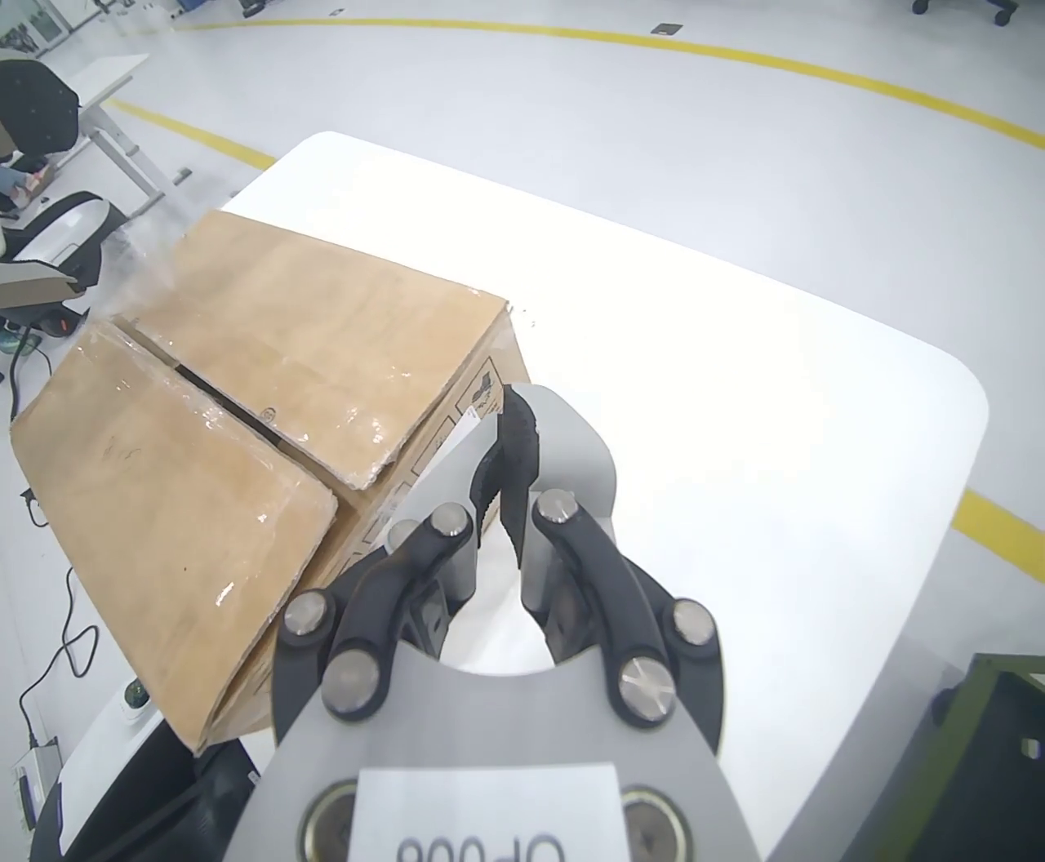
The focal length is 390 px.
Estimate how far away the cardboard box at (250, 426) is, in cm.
20.6
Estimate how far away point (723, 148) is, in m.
1.290
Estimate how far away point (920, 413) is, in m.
0.274
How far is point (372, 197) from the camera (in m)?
0.560
